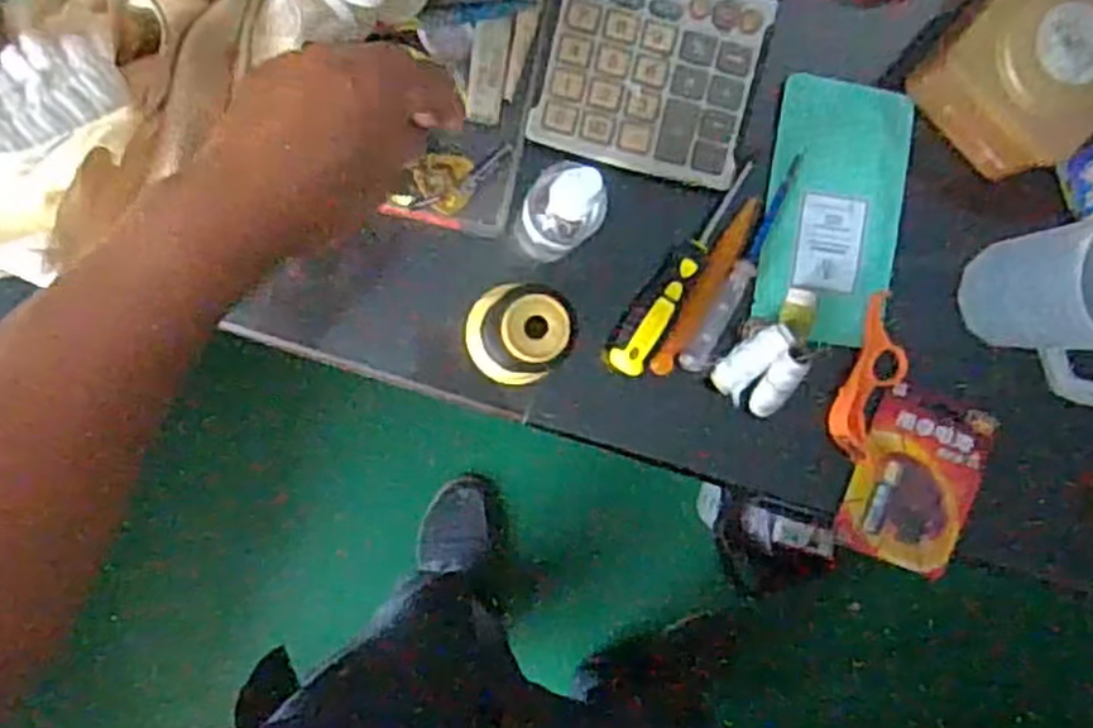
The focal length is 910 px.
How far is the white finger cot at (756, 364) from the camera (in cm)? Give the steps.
Opposite edges: (783, 325), (718, 392)
Real size across the line of sight ≈ 5.7 cm
Apparent size = sqrt((783 - 718)^2 + (392 - 325)^2) = 93 px
Depth = focal length * real size / apparent size = 910 * 5.7 / 93 = 55.8 cm
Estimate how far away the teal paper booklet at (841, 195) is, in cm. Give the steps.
Opposite edges: (851, 82), (813, 343)
Real size across the line of sight ≈ 16.7 cm
Apparent size = sqrt((851 - 813)^2 + (343 - 82)^2) = 264 px
Depth = focal length * real size / apparent size = 910 * 16.7 / 264 = 57.6 cm
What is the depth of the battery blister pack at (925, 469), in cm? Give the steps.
Opposite edges: (950, 402), (886, 565)
Real size across the line of sight ≈ 11.3 cm
Apparent size = sqrt((950 - 886)^2 + (565 - 402)^2) = 175 px
Depth = focal length * real size / apparent size = 910 * 11.3 / 175 = 58.8 cm
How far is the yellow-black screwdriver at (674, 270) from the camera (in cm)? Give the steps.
Opposite edges: (745, 162), (623, 376)
Real size across the line of sight ≈ 15.1 cm
Apparent size = sqrt((745 - 623)^2 + (376 - 162)^2) = 246 px
Depth = focal length * real size / apparent size = 910 * 15.1 / 246 = 55.9 cm
